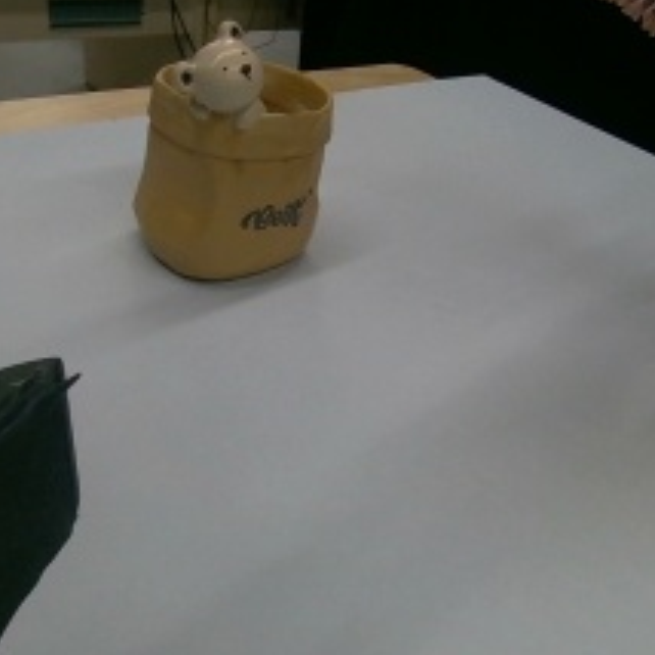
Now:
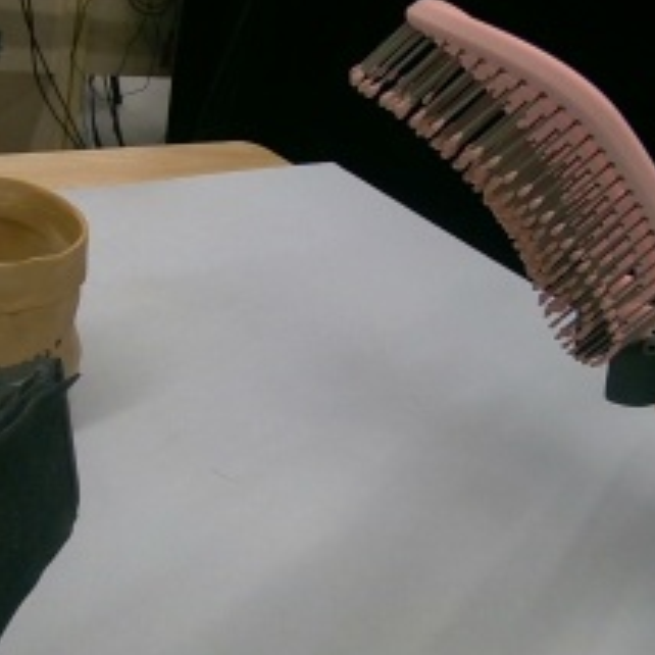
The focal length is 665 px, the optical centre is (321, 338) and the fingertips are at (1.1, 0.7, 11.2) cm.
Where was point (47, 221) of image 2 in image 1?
[292, 97]
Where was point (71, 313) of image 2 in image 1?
[318, 170]
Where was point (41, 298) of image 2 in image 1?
[304, 149]
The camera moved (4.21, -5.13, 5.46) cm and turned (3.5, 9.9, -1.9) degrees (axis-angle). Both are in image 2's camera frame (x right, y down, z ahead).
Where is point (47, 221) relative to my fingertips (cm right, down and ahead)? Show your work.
In image 1: (292, 97)
Lens distortion: small
With the camera's turn undone = (292, 97) rotated by (-3.5, -9.9, 1.9) degrees = (184, 135)
Parallax in x = 184 − 47 = 137 px
Pixels from centre = 184 − 321 = -137 px
Depth = (focal length × move right − pixels from centre × move ahead) / parallax = (665 × 4.21 − (-137) × 5.46) / 137 = (2799.65 − (-748.02)) / 137 = 3547.67 / 137 = 25.9 cm
Right of the camera = (x − centre x) × depth / focal length = (47 − 321) × 25.9 / 665 = -10.7 cm
Down from the camera = (y − centre y) × depth / focal length = (221 − 338) × 25.9 / 665 = -4.6 cm
From the fingertips = (right, down, depth) − fingertips = (-10.7, -4.6, 25.9) − (1.1, 0.7, 11.2) = (-11.8, -5.3, 14.7) cm
Would closing now pinch that exact spot? no
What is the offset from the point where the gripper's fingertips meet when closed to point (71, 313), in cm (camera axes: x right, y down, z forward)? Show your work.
In image 1: (318, 170)
Lens distortion: small
With the camera's turn undone = (318, 170) rotated by (-3.5, -9.9, 1.9) degrees = (208, 209)
Parallax in x = 208 − 71 = 137 px
Pixels from centre = 208 − 321 = -113 px
Depth = (focal length × move right − pixels from centre × move ahead) / parallax = (665 × 4.21 − (-113) × 5.46) / 137 = (2799.65 − (-616.98)) / 137 = 3416.63 / 137 = 24.9 cm
Right of the camera = (x − centre x) × depth / focal length = (71 − 321) × 24.9 / 665 = -9.4 cm
Down from the camera = (y − centre y) × depth / focal length = (313 − 338) × 24.9 / 665 = -0.9 cm
From the fingertips = (right, down, depth) − fingertips = (-9.4, -0.9, 24.9) − (1.1, 0.7, 11.2) = (-10.5, -1.6, 13.7) cm
Would closing now pinch that exact spot? no
